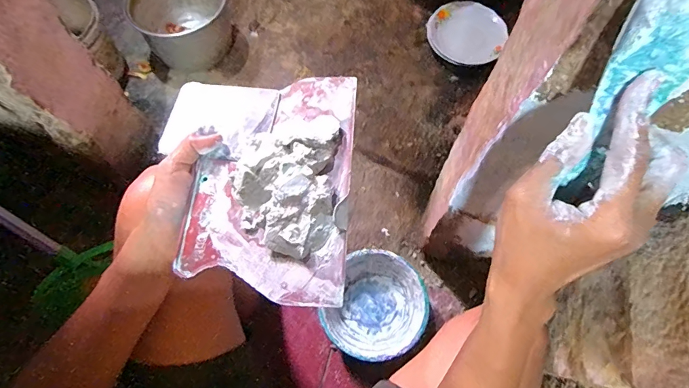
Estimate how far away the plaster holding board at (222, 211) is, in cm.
34.8
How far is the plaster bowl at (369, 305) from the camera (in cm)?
78.1
